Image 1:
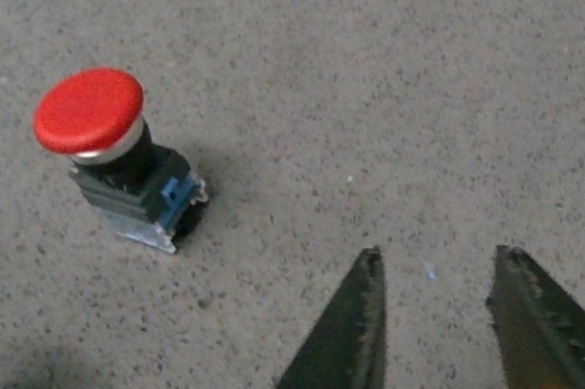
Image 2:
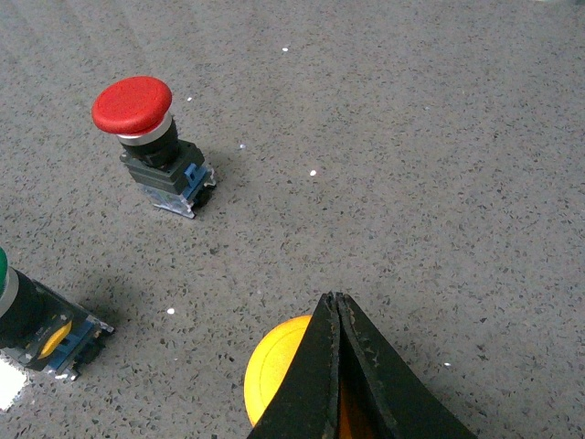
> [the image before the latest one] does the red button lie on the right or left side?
Left
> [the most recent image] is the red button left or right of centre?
Left
